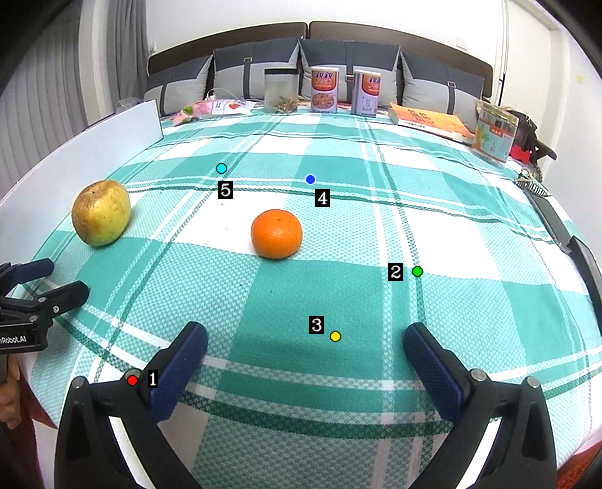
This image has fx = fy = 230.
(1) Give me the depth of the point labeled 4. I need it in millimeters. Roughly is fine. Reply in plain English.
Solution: It's about 221 millimeters away.
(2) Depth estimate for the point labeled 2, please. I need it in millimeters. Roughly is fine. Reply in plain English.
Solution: It's roughly 139 millimeters from the lens.
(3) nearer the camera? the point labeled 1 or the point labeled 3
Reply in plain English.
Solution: The point labeled 1 sits closer.
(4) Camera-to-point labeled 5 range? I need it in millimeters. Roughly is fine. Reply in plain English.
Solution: I'd say 244 millimeters.
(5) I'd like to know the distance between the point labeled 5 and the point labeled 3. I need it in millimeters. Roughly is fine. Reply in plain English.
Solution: ~226 millimeters
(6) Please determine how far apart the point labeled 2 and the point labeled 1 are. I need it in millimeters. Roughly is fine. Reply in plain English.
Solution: approx 161 millimeters
